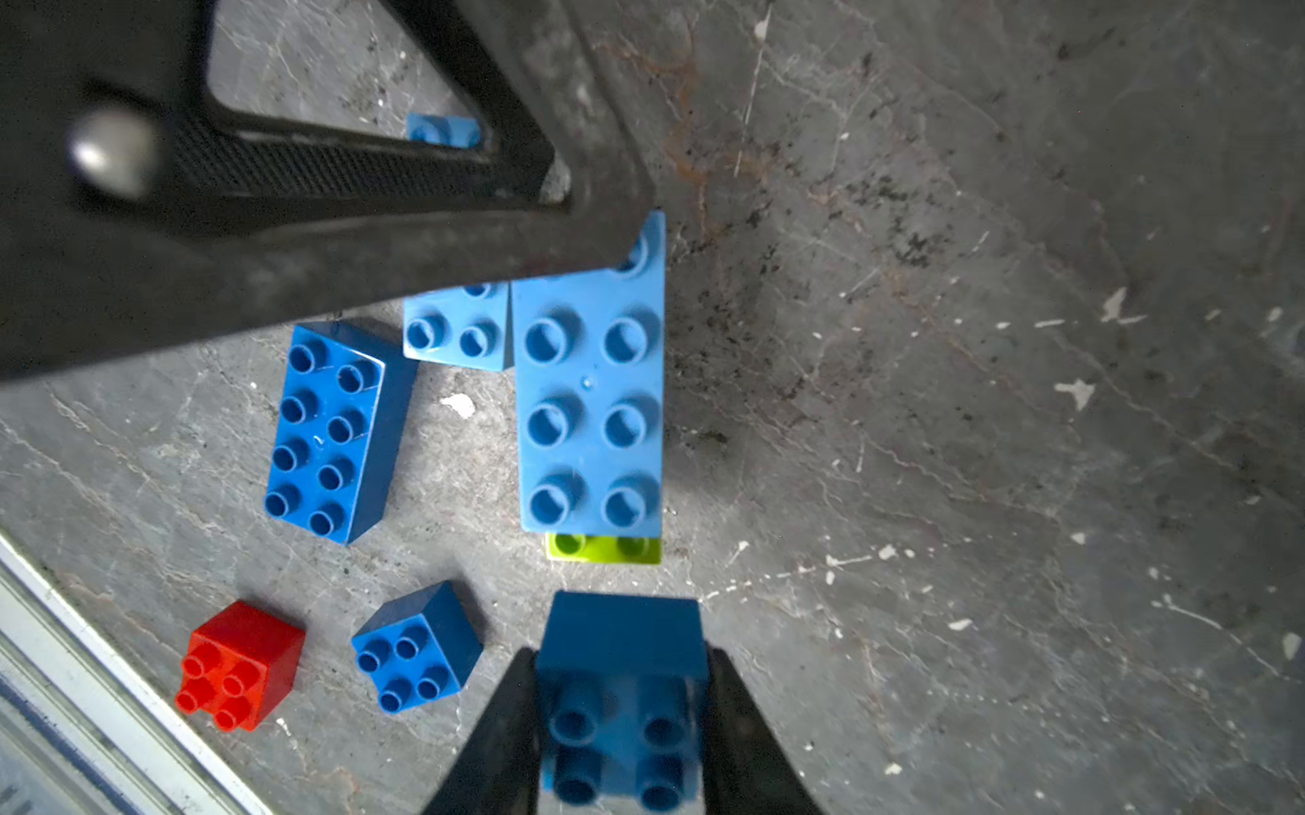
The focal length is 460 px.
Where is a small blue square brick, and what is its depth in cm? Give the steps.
Pixel: (419, 649)
Opposite edges: (392, 600), (440, 698)
Size in the image = √((440 − 392)² + (698 − 600)²) = 109 px
True size ≈ 3.8 cm
Distance = focal length × true size / size in the image = 460 × 3.8 / 109 = 16.0 cm
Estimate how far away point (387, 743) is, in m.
0.20
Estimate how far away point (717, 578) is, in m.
0.17
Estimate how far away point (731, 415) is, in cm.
15.3
